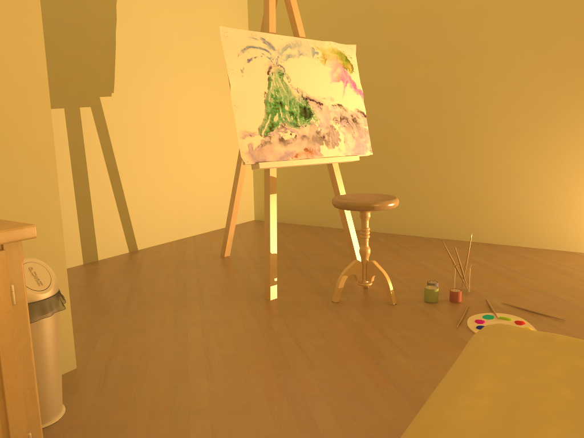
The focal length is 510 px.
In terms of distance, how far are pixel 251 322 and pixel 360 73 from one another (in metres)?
2.70

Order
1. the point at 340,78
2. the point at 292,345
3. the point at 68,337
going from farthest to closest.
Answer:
1. the point at 340,78
2. the point at 292,345
3. the point at 68,337

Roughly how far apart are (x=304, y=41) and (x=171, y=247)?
1.94 meters

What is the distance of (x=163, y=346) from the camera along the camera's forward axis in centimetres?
217

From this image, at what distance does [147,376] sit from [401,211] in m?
2.91

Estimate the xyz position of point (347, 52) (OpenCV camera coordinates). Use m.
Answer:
(0.36, -1.06, 3.24)

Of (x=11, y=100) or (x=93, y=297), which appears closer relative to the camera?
(x=11, y=100)

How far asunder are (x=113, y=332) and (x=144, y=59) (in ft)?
7.71

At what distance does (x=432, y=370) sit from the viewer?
1.91 metres

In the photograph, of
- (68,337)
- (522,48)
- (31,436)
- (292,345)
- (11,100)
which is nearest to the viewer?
(31,436)

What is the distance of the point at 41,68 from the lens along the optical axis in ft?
5.83

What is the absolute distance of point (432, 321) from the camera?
2391mm

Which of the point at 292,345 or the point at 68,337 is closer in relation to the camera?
the point at 68,337

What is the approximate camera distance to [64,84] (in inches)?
132

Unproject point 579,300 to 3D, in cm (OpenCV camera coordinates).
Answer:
(150, 43, 264)

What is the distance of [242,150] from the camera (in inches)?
103

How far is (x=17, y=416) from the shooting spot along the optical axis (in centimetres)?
108

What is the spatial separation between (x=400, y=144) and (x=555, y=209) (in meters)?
1.28

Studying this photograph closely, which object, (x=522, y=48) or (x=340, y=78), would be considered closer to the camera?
(x=340, y=78)

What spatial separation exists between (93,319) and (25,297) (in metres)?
1.51

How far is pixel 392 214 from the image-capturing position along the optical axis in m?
4.37

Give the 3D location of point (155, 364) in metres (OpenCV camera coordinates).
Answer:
(-0.54, 0.58, 2.01)

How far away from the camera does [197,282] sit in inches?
122
